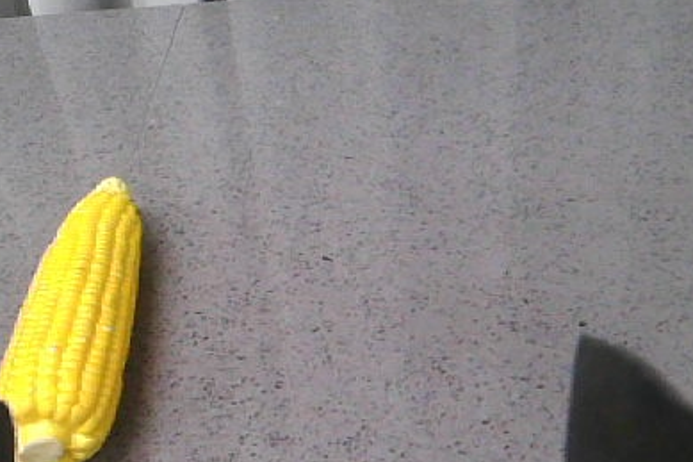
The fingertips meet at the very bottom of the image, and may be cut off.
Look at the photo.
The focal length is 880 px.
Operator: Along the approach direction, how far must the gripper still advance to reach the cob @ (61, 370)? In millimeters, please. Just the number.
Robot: 194
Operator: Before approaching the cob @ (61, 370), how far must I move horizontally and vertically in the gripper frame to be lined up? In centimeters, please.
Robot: left: 8.8, then down: 10.8
